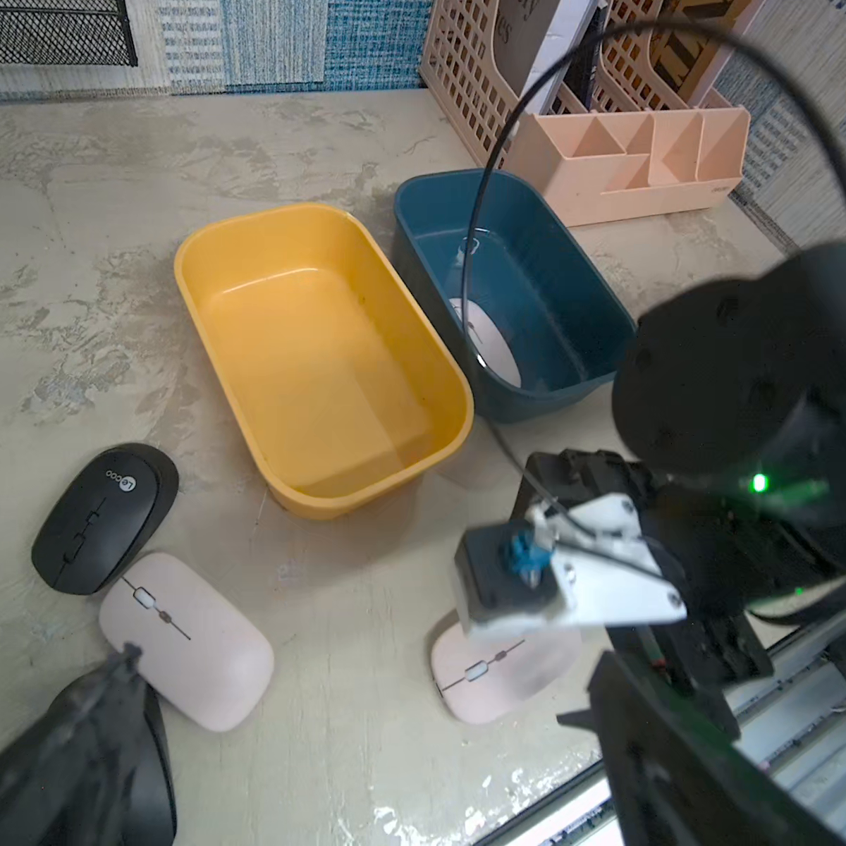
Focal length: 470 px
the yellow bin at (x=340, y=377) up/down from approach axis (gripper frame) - 6.9 cm down
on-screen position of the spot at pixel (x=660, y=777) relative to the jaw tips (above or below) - below
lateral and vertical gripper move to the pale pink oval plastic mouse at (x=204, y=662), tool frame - 10.5 cm left; 16.6 cm down
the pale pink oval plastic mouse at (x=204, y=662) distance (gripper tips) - 23.4 cm
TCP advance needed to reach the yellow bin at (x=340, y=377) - 30.7 cm
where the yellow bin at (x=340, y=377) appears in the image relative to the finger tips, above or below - above
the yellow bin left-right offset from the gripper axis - 3.3 cm left
